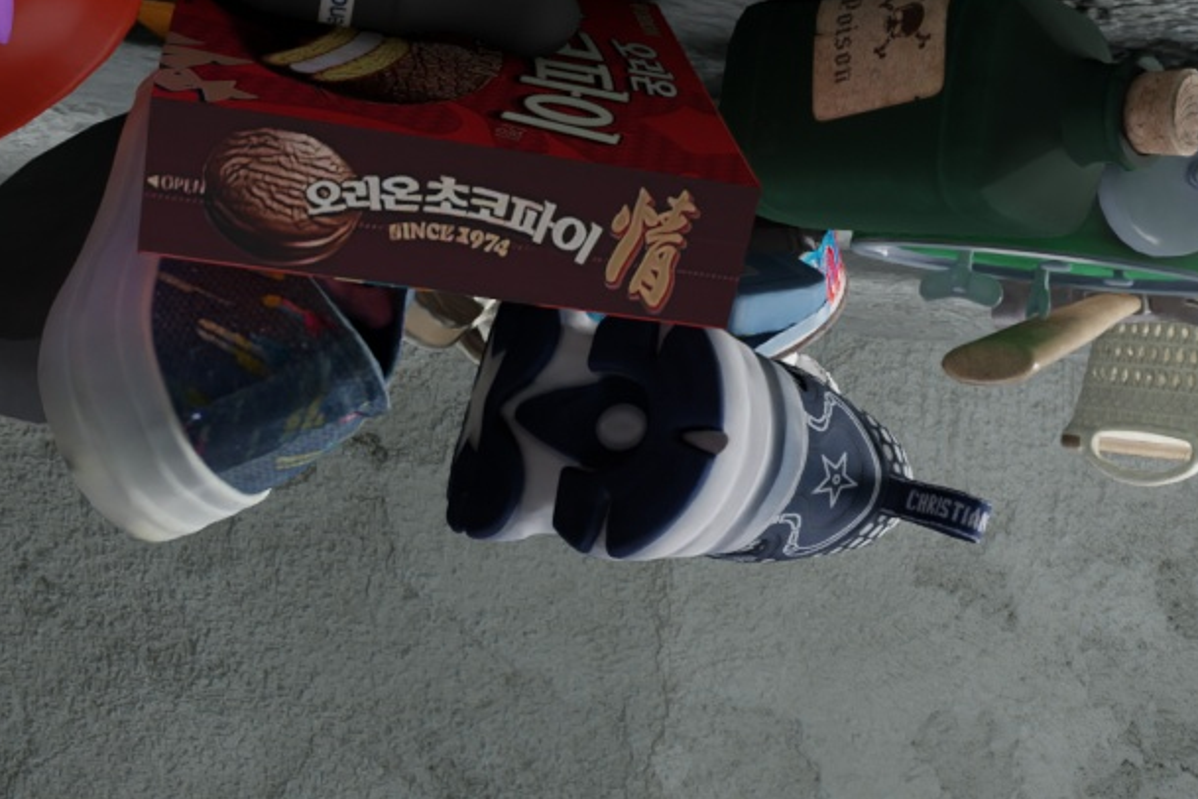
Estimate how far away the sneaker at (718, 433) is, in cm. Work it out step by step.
Opposite edges: (457, 440), (990, 508)
True span across the view ≈ 20.4 cm
Span in pixels = √((990 - 457)² + (508 - 440)²) = 537 px
Focal length ≈ 1810 px
Distance from the camera = focal length × true span / span in pixels = 1810 × 20.4 / 537 = 68.8 cm
